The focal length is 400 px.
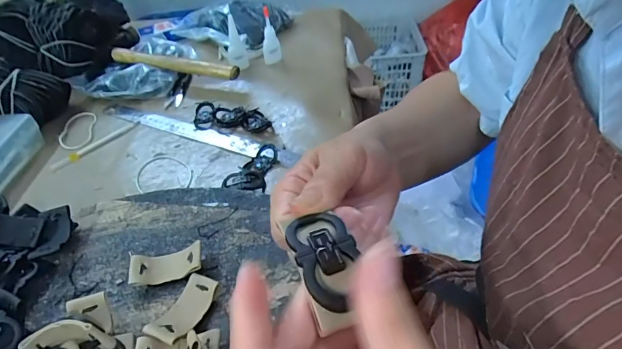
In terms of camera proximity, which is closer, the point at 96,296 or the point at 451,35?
the point at 96,296

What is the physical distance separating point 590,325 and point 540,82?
0.143m

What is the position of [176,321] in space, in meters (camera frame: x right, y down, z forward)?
(-0.101, 0.110, 0.304)

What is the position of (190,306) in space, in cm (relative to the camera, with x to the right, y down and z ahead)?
(-9.3, 10.2, 31.5)

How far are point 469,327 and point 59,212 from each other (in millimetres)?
368

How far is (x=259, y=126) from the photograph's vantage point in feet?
1.691

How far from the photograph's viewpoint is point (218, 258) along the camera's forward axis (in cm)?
35.8

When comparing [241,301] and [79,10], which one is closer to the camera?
[241,301]

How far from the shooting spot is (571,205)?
0.701 ft

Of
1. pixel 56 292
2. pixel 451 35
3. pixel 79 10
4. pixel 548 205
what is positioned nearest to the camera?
pixel 548 205

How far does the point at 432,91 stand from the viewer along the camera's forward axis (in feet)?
1.250

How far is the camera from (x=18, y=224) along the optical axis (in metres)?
0.358

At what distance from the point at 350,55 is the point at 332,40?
0.066m

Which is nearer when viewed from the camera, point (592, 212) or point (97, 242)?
point (592, 212)

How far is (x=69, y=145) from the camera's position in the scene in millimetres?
491

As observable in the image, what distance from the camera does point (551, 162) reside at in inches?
8.96

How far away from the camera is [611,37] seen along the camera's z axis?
188mm

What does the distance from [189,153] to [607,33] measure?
0.415 metres

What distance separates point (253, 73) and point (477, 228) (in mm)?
777

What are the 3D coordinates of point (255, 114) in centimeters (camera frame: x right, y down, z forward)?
(-7.2, -7.8, 52.4)

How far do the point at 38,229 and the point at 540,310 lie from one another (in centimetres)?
38.4

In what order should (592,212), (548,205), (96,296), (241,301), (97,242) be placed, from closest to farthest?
(241,301) → (592,212) → (548,205) → (96,296) → (97,242)

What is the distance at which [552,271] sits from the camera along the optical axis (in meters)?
0.218
